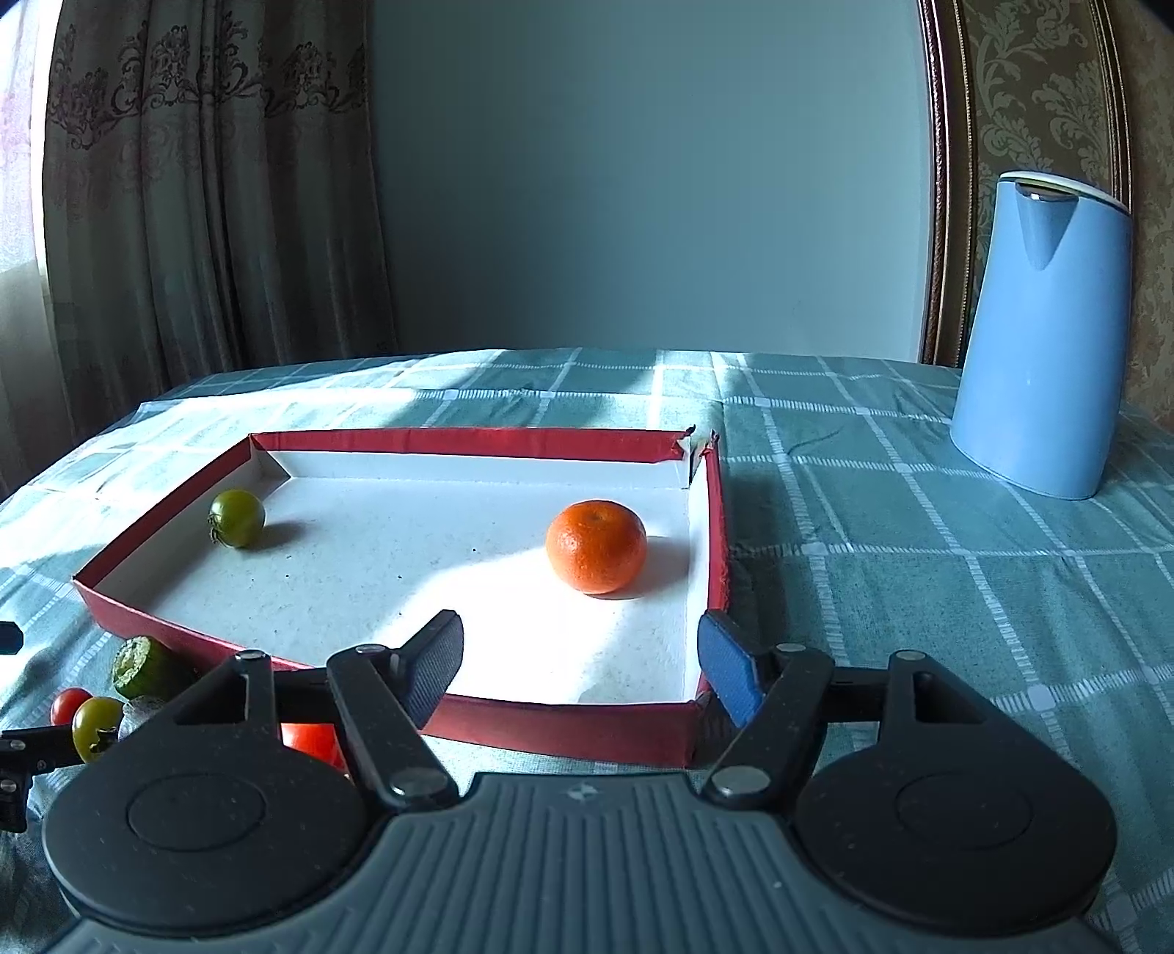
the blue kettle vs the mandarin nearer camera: The mandarin
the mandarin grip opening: 44 mm
